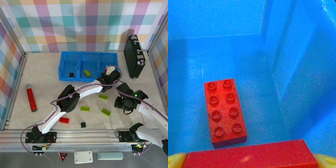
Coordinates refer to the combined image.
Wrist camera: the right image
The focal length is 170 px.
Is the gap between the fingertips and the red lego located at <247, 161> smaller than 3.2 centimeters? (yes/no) Yes
